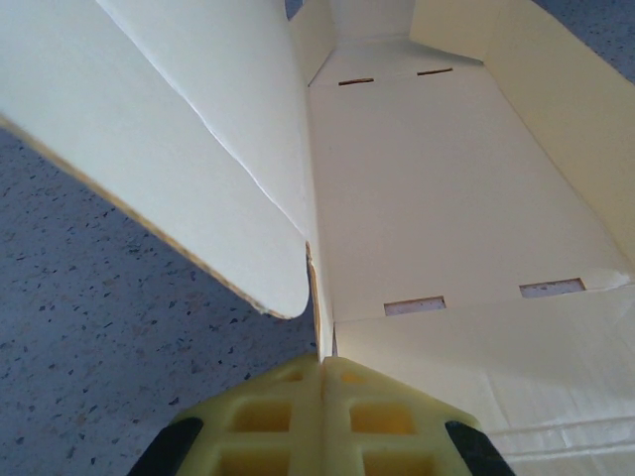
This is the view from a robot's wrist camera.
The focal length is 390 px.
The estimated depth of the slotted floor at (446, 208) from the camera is fifteen centimetres.
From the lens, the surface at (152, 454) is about five centimetres away.
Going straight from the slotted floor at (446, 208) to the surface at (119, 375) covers thirteen centimetres.
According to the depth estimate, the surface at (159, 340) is thirteen centimetres from the camera.
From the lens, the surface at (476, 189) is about sixteen centimetres away.
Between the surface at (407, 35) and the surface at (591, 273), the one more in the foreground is the surface at (591, 273).
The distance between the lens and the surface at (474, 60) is twenty-one centimetres.
